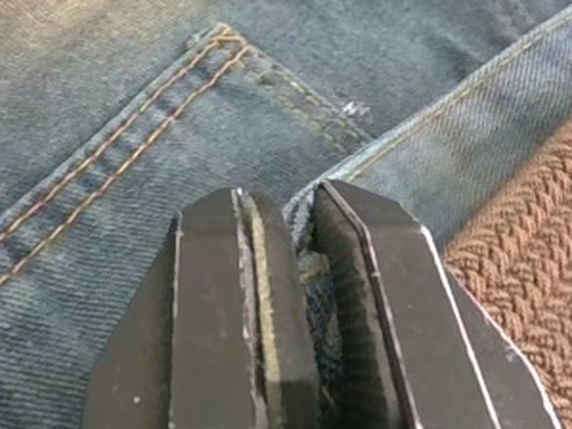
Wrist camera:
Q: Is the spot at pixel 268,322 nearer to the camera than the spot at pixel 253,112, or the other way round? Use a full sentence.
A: Comparing the spot at pixel 253,112 with the spot at pixel 268,322, the nearer to the camera is the spot at pixel 268,322.
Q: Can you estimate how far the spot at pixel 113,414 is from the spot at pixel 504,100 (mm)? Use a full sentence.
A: From the spot at pixel 504,100 to the spot at pixel 113,414 it is 101 millimeters.
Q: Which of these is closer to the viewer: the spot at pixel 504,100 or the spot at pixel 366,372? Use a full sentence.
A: Weighing the spot at pixel 504,100 against the spot at pixel 366,372 for camera distance, the nearer is the spot at pixel 366,372.
